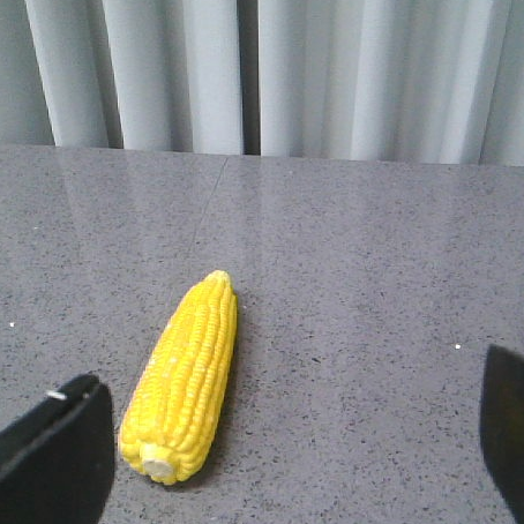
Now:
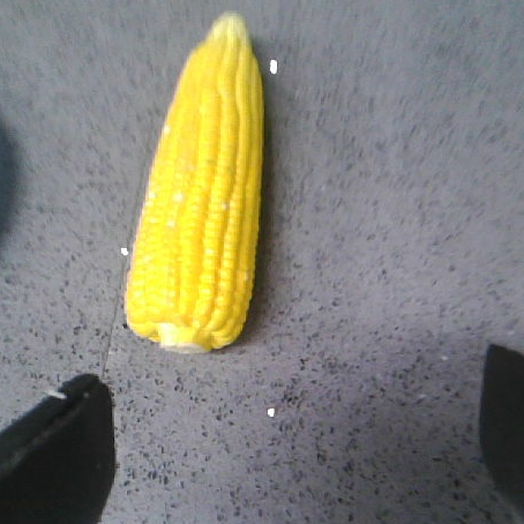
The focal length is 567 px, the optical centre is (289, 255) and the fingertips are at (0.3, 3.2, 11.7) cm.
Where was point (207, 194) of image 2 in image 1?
[193, 360]
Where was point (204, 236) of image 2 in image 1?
[188, 385]
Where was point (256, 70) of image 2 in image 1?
[234, 302]
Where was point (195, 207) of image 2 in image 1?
[184, 366]
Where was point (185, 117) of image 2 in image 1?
[184, 317]
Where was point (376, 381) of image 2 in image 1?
[302, 517]
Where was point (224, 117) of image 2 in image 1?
[210, 320]
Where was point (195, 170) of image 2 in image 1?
[187, 346]
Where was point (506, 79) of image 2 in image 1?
[403, 326]
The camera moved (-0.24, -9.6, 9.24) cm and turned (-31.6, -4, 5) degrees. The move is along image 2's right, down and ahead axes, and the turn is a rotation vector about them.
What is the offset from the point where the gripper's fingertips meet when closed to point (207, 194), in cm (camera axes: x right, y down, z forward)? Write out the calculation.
In image 1: (193, 360)
Lens distortion: small
Corrected for the turn = (193, 360) rotated by (31.6, 4, -5) degrees = (226, 44)
Shift in y = 44 - 194 = -150 px
Pixels from centre = 44 - 255 = -211 px
Depth = (focal length * move down - pixels from centre * move ahead) / shift = (567 * (-9.6) - (-211) * 9.24) / (-150) = (-5443.2 - (-1949.64)) / (-150) = -3493.56 / (-150) = 23.3 cm
Right of the camera = (x - centre x) * depth / focal length = (207 - 289) * 23.3 / 567 = -3.4 cm
Down from the camera = (y - centre y) * depth / focal length = (194 - 255) * 23.3 / 567 = -2.5 cm
Offset = (right, down, depth) - fingertips = (-3.4, -2.5, 23.3) - (0.3, 3.2, 11.7) = (-3.7, -5.7, 11.6) cm
Is that point where the fingertips would close? no
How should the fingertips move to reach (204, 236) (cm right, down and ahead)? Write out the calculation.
In image 1: (188, 385)
Lens distortion: small
Corrected for the turn = (188, 385) rotated by (31.6, 4, -5) degrees = (225, 71)
Shift in y = 71 - 236 = -165 px
Pixels from centre = 71 - 255 = -184 px
Depth = (focal length * move down - pixels from centre * move ahead) / shift = (567 * (-9.6) - (-184) * 9.24) / (-165) = (-5443.2 - (-1700.16)) / (-165) = -3743.04 / (-165) = 22.7 cm
Right of the camera = (x - centre x) * depth / focal length = (204 - 289) * 22.7 / 567 = -3.4 cm
Down from the camera = (y - centre y) * depth / focal length = (236 - 255) * 22.7 / 567 = -0.8 cm
Offset = (right, down, depth) - fingertips = (-3.4, -0.8, 22.7) - (0.3, 3.2, 11.7) = (-3.7, -4.0, 11.0) cm
Is that point where the fingertips would close? no
